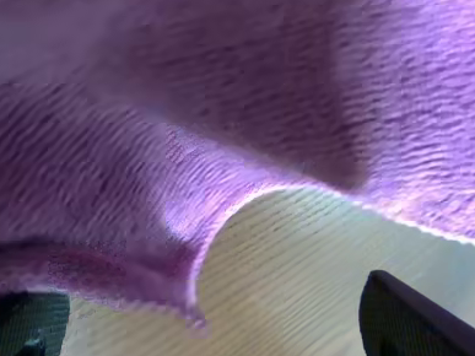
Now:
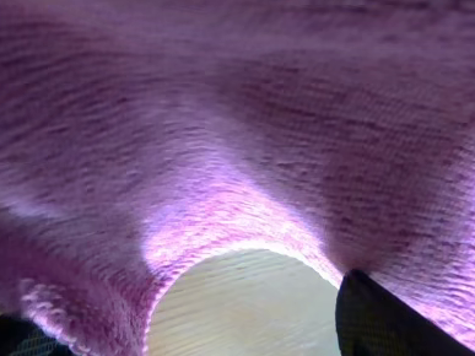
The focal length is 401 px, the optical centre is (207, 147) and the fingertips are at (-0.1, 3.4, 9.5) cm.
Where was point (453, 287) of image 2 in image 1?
[426, 160]
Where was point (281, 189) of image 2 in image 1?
[217, 135]
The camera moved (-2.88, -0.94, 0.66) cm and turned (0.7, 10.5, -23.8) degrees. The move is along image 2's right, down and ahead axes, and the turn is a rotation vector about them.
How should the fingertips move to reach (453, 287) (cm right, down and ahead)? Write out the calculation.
Match in image 1: (426, 160)
Lens distortion: small
Without the rotation = (426, 160) rotated by (-0.7, -10.5, 23.8) degrees = (318, 230)
Disparity in x = 318 − 453 = -135 px
Pixels from centre = 318 − 207 = 111 px
Depth = (focal length × move right − pixels from centre × move ahead) ÷ disparity = (401 × (-2.88) − 111 × 0.66) ÷ (-135) = (-1154.88 − 73.26) ÷ (-135) = -1228.14 ÷ (-135) = 9.1 cm
Right of the camera = (x − centre x) × depth ÷ focal length = (453 − 207) × 9.1 ÷ 401 = 5.6 cm
Down from the camera = (y − centre y) × depth ÷ focal length = (287 − 147) × 9.1 ÷ 401 = 3.2 cm
From the fingertips = (right, down, depth) − fingertips = (5.6, 3.2, 9.1) − (-0.1, 3.4, 9.5) = (5.7, -0.2, -0.4) cm
Would the fingertips close on that exact spot? no
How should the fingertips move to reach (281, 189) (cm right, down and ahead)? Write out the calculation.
Match in image 1: (217, 135)
Lens distortion: small
Without the rotation = (217, 135) rotated by (-0.7, -10.5, 23.8) degrees = (148, 130)
Disparity in x = 148 − 281 = -133 px
Pixels from centre = 148 − 207 = -59 px
Depth = (focal length × move right − pixels from centre × move ahead) ÷ disparity = (401 × (-2.88) − (-59) × 0.66) ÷ (-133) = (-1154.88 − (-38.94)) ÷ (-133) = -1115.94 ÷ (-133) = 8.4 cm
Right of the camera = (x − centre x) × depth ÷ focal length = (281 − 207) × 8.4 ÷ 401 = 1.6 cm
Down from the camera = (y − centre y) × depth ÷ focal length = (189 − 147) × 8.4 ÷ 401 = 0.9 cm
From the fingertips = (right, down, depth) − fingertips = (1.6, 0.9, 8.4) − (-0.1, 3.4, 9.5) = (1.7, -2.5, -1.1) cm
Would the fingertips close on that exact spot? no
